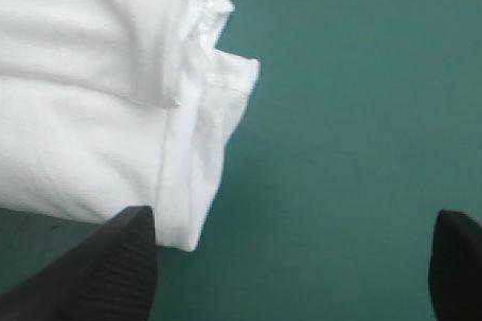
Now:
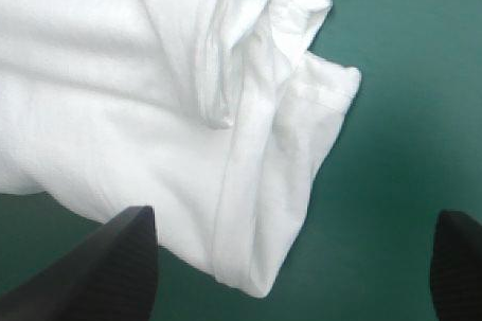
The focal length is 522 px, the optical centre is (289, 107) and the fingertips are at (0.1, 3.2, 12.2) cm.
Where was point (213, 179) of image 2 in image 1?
[153, 154]
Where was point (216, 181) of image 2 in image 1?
[156, 155]
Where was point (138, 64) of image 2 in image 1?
[97, 54]
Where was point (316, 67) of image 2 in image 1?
[225, 59]
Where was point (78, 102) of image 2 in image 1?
[19, 91]
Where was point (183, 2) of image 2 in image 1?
[150, 4]
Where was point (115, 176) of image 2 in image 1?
[58, 159]
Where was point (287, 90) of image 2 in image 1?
[203, 79]
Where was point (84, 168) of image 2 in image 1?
[26, 155]
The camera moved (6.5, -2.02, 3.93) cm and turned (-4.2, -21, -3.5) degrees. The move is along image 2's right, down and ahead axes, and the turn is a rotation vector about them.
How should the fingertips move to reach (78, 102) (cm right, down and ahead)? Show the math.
In image 1: (19, 91)
Lens distortion: small
Corrected for the turn = (19, 91) rotated by (4.2, 21, 3.5) degrees = (232, 47)
Parallax in x = 232 − 78 = 154 px
Pixels from centre = 232 − 289 = -57 px
Depth = (focal length × move right − pixels from centre × move ahead) ÷ parallax = (522 × 6.5 − (-57) × 3.93) ÷ 154 = (3393 − (-224.01)) ÷ 154 = 3617.01 ÷ 154 = 23.5 cm
Right of the camera = (x − centre x) × depth ÷ focal length = (78 − 289) × 23.5 ÷ 522 = -9.5 cm
Down from the camera = (y − centre y) × depth ÷ focal length = (102 − 107) × 23.5 ÷ 522 = -0.2 cm
From the fingertips = (right, down, depth) − fingertips = (-9.5, -0.2, 23.5) − (0.1, 3.2, 12.2) = (-9.6, -3.4, 11.3) cm
If I closed now, would that point be between the fingertips? no
